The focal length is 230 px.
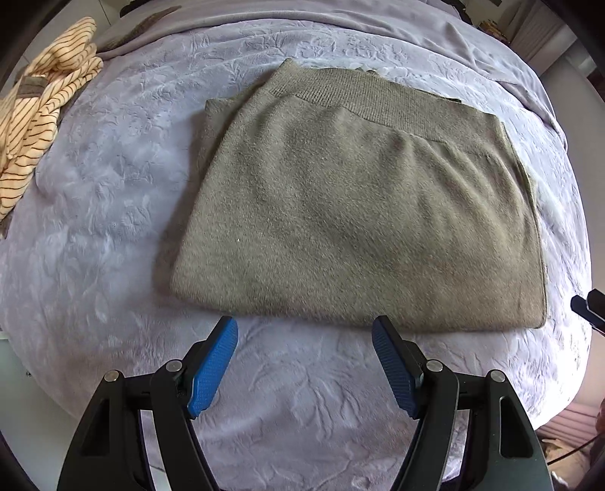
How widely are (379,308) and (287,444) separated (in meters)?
0.140

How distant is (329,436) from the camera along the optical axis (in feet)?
0.480

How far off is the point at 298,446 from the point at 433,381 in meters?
0.153

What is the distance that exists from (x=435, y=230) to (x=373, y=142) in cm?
10.2

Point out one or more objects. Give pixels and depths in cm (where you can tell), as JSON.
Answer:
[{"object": "olive-brown knitted garment", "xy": [352, 211], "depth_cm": 18.4}, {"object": "crumpled cream striped garment", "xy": [41, 113]}]

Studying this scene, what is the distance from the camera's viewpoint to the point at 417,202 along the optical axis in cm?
18.6

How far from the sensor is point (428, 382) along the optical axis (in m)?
0.064

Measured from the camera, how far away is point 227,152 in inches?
7.24

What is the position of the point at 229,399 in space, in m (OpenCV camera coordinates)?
(-0.059, 0.115, 0.156)

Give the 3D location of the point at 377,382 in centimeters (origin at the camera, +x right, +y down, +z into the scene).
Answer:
(5.9, 10.0, 15.8)

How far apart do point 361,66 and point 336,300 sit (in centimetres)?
29.4

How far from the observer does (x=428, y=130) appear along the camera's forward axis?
0.660 feet

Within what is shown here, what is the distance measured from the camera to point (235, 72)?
224mm

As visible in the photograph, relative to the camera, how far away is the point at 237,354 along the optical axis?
167mm

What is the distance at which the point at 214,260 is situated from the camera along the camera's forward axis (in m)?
0.164
